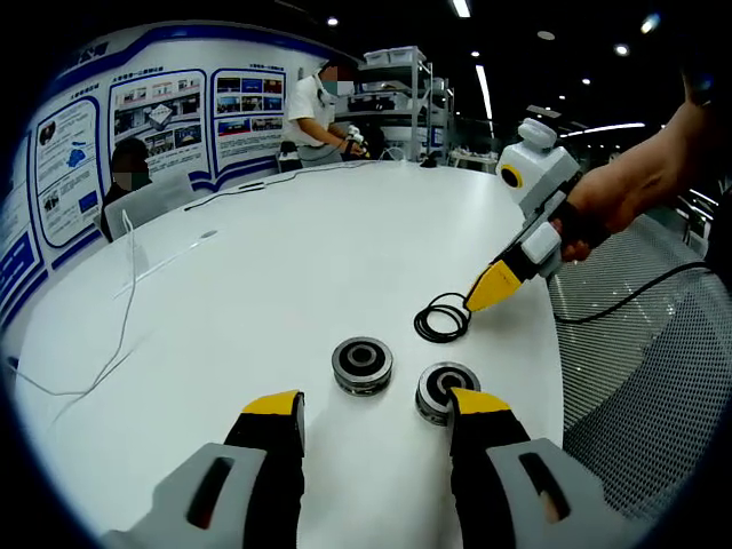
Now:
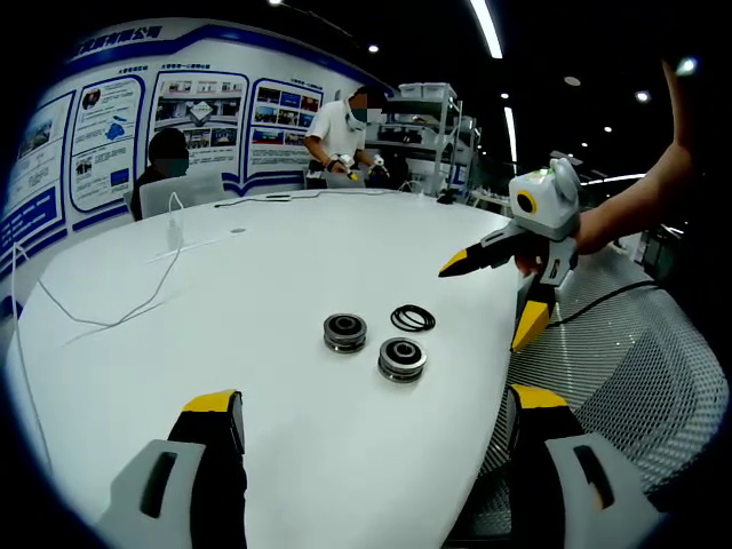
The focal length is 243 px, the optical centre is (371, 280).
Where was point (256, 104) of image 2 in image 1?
[217, 96]
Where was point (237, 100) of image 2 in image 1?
[196, 95]
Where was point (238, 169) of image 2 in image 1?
[208, 165]
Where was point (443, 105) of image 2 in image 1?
[413, 69]
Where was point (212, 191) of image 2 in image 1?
[180, 195]
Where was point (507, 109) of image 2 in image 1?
[478, 67]
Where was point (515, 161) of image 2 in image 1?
[490, 119]
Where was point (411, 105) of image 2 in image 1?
[381, 72]
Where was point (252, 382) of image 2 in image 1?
hidden
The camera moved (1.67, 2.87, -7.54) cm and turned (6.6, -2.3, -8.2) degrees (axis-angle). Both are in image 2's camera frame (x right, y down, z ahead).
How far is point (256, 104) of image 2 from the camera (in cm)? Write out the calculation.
Match in image 1: (217, 96)
Lens distortion: too large to triangulate
Estimated depth ≈ 171.0 cm
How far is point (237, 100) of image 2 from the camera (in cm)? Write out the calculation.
Match in image 1: (196, 95)
Lens distortion: too large to triangulate
Estimated depth ≈ 152.1 cm
